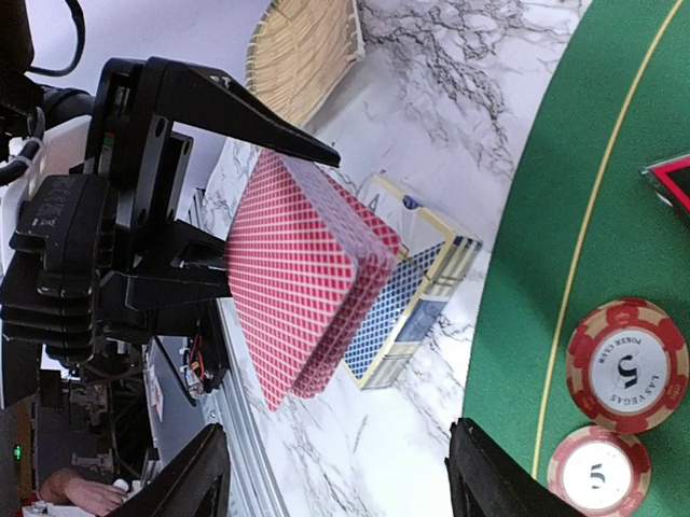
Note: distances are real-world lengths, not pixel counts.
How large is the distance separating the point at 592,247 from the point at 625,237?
0.045ft

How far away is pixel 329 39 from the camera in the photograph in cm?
25.8

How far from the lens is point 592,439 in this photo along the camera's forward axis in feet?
0.316

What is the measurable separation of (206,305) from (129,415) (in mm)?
2759

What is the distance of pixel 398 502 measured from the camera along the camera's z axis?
16.6 centimetres

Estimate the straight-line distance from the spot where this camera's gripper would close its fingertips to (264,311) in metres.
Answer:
0.054

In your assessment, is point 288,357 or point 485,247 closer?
point 288,357

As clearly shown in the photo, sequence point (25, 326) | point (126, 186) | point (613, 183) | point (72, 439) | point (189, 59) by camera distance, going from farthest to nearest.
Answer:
1. point (72, 439)
2. point (189, 59)
3. point (126, 186)
4. point (613, 183)
5. point (25, 326)

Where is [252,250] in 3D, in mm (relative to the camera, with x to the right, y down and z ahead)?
(-33, -2, 144)

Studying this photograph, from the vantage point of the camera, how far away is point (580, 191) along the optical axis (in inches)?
4.63

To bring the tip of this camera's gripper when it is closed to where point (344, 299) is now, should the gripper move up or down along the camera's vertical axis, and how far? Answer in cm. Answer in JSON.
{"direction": "up", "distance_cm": 4.1}

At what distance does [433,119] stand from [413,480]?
0.189 meters

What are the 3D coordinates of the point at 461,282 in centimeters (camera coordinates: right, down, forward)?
(5.7, 1.2, 16.2)

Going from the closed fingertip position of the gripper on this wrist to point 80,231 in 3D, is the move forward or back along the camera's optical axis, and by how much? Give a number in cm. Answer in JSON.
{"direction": "back", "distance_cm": 2.5}

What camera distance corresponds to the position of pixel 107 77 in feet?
0.361

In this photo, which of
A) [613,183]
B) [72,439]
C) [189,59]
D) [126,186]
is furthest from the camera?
[72,439]

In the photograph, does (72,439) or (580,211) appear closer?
(580,211)

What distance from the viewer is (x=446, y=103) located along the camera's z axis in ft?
0.587

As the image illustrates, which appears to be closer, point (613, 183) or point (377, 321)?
point (613, 183)

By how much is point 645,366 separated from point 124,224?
0.195 metres

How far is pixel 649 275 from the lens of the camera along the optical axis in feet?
0.306

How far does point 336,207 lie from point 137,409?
309.9 centimetres

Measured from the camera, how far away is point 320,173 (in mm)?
138

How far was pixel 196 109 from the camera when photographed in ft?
0.403

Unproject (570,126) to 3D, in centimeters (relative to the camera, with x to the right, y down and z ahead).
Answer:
(9.4, -5.2, 12.2)

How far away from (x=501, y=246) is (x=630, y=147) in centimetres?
6.7

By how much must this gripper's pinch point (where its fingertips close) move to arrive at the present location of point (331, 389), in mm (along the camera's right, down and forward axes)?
(-4, 33, 131)
